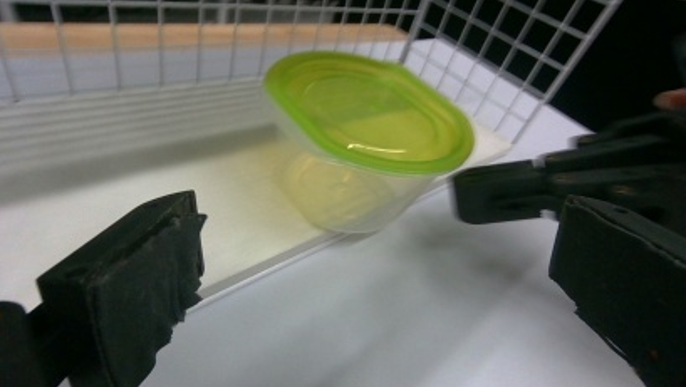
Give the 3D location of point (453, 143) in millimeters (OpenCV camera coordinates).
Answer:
(55, -25, 181)

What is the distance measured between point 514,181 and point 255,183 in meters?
0.134

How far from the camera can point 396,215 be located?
0.232 metres

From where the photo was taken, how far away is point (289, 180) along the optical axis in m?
0.214

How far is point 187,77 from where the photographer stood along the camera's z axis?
0.263 metres

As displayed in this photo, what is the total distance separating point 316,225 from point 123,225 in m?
0.131

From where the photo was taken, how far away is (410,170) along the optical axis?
15.2 centimetres

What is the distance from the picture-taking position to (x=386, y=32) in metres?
0.529

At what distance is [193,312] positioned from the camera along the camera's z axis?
0.159 meters

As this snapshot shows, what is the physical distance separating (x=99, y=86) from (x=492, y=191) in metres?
0.240

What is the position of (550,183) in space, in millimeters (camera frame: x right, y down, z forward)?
(91, -4, 159)

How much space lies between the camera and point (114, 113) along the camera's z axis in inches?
8.46

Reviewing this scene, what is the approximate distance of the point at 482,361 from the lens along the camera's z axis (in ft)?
0.599

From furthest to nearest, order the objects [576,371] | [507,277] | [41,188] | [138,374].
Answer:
[507,277], [576,371], [41,188], [138,374]

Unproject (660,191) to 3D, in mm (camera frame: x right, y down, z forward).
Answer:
(112, -1, 128)

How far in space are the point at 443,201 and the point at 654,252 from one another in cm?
20.5

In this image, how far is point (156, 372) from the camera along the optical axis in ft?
0.455

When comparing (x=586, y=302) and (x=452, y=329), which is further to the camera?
(x=452, y=329)

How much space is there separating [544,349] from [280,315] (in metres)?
0.145

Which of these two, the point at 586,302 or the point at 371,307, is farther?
the point at 371,307

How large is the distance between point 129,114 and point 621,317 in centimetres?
24.6

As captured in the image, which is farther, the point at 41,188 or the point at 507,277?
the point at 507,277

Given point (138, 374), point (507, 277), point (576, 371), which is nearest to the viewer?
point (138, 374)
